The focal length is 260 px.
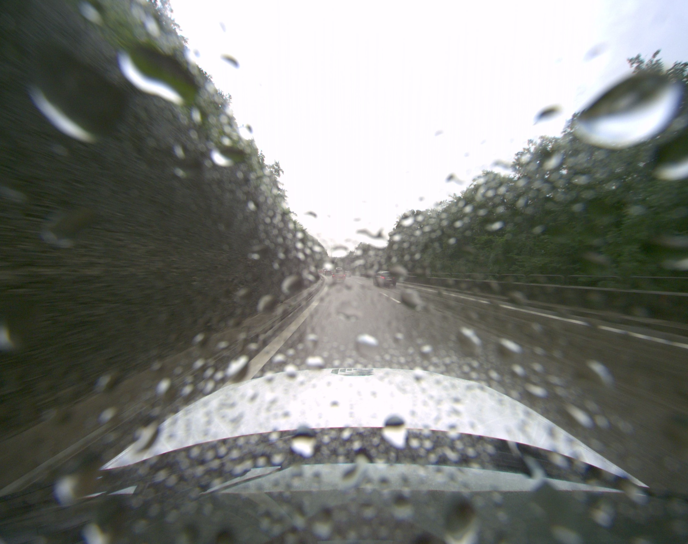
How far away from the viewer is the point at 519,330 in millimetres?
6326

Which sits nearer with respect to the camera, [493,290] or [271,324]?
[271,324]

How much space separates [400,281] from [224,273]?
62.5 feet

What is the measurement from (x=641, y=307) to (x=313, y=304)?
10.8 metres

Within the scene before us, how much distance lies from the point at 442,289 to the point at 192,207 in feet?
56.5

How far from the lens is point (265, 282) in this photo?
992cm

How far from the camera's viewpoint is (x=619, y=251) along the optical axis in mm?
12083

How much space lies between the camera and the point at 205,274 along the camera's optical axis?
6.02 metres

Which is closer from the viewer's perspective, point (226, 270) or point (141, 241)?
point (141, 241)

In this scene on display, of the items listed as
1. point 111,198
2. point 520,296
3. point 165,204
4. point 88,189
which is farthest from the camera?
point 520,296

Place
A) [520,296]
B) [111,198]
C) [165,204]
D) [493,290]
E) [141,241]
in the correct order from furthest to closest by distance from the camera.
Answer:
[493,290], [520,296], [165,204], [141,241], [111,198]

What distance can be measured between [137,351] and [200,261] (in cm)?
261

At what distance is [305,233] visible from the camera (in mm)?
25912

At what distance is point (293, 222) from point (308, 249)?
1000 cm

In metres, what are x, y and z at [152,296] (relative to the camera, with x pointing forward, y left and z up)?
(4.18, 3.18, -0.42)

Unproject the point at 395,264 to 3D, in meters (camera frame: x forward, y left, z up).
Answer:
(56.58, -10.20, 1.34)

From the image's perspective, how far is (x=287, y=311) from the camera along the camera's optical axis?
9.29 m

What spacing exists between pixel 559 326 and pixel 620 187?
13855 millimetres

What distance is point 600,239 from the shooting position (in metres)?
15.7

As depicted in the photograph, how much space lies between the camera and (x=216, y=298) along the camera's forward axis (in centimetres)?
604

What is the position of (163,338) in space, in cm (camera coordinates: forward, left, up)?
(427, 308, -110)

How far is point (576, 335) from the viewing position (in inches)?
228

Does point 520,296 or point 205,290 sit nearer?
point 205,290
